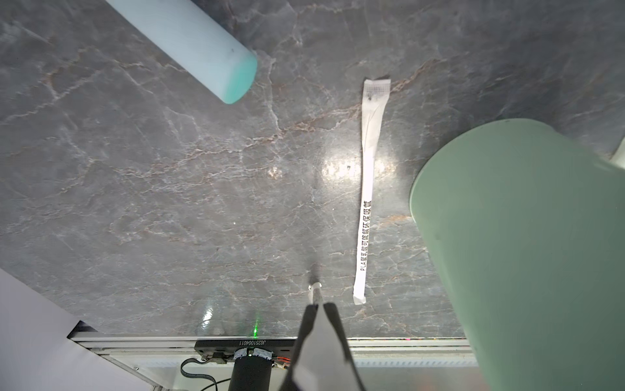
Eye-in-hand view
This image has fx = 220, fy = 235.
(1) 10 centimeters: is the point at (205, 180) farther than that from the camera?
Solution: Yes.
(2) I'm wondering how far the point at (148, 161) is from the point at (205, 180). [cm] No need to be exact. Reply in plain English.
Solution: Taking depth into account, the point at (205, 180) and the point at (148, 161) are 4 centimeters apart.
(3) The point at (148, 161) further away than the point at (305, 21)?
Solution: Yes.
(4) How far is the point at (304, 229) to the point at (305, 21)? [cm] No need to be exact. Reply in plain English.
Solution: A straight line from the point at (304, 229) to the point at (305, 21) would be 15 centimeters long.
